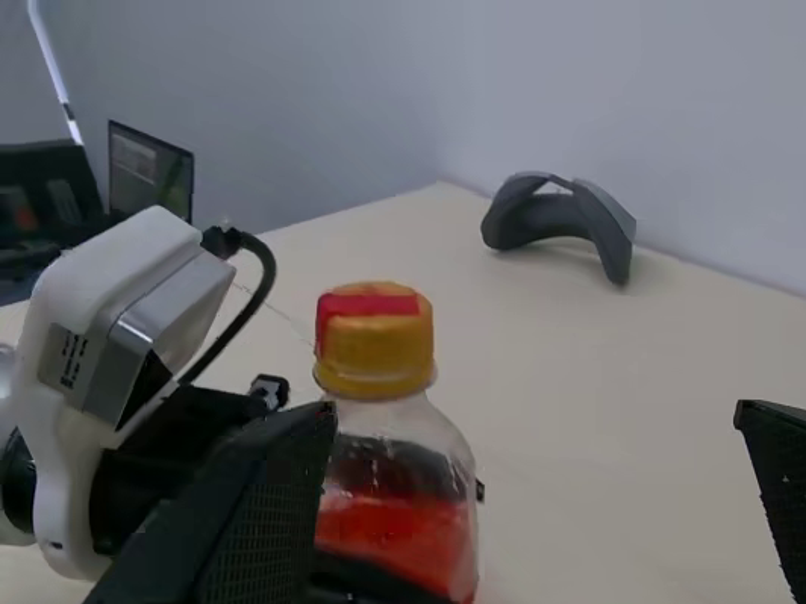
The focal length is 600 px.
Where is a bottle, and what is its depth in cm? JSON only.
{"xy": [418, 476], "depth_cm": 15.6}
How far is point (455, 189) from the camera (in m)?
0.812
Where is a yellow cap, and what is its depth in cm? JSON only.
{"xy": [374, 326], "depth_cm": 13.7}
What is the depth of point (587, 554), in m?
0.320
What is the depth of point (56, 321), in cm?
13.4
